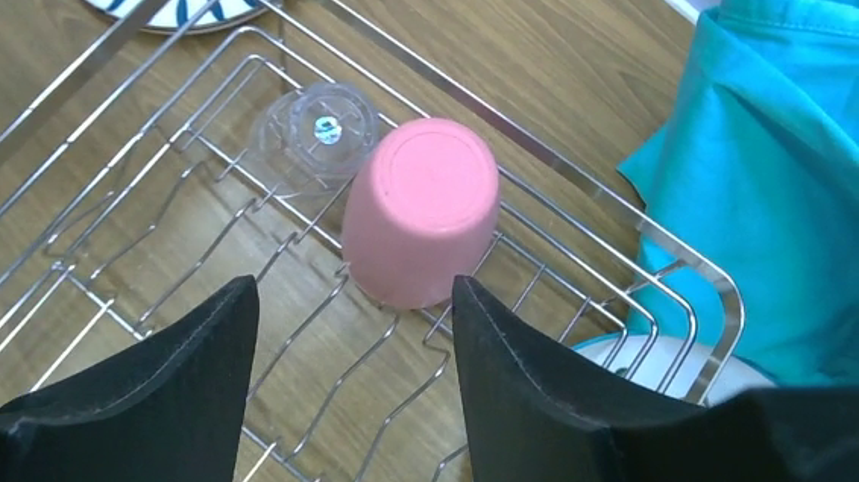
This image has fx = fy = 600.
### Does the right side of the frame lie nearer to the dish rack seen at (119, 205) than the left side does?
no

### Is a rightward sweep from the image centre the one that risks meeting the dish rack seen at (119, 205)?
no

